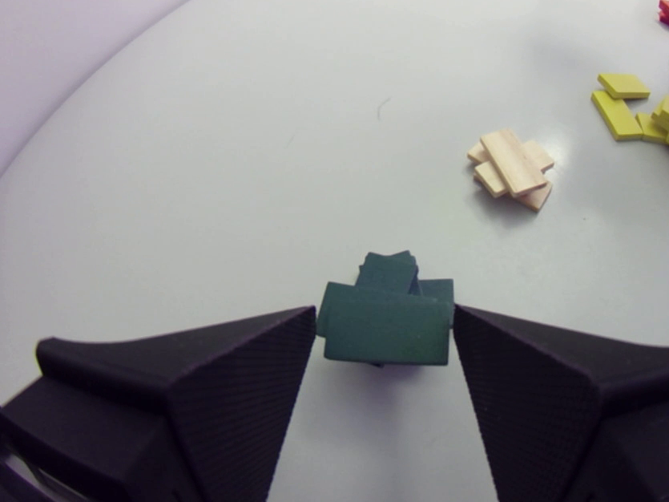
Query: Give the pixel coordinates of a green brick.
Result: x=386, y=330
